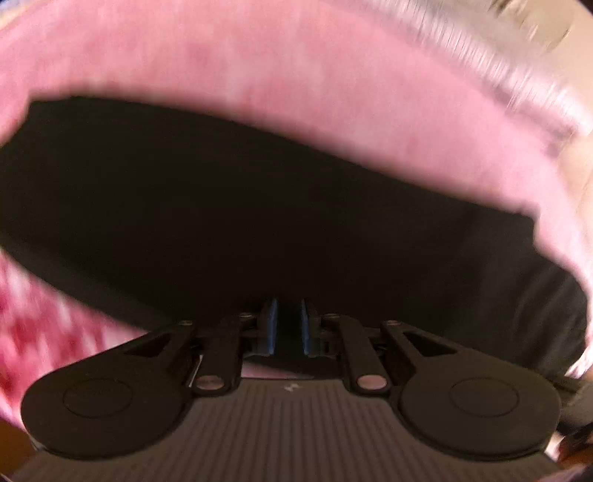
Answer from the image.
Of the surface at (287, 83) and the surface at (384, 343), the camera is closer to the surface at (384, 343).
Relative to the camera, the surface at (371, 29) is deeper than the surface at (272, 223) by 30 cm.
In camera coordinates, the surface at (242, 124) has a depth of 24 cm.
